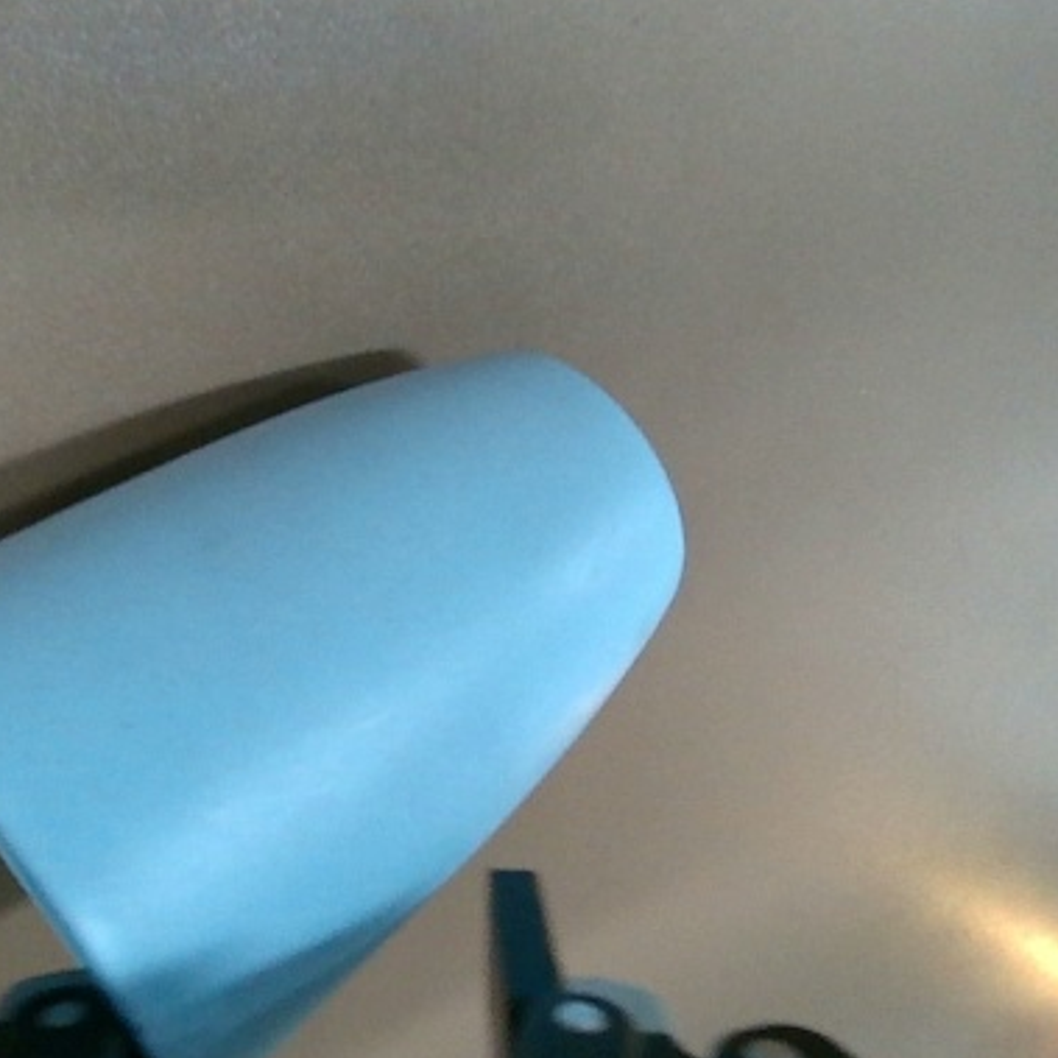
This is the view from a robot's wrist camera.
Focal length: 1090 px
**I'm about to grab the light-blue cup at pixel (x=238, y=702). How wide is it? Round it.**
~6cm

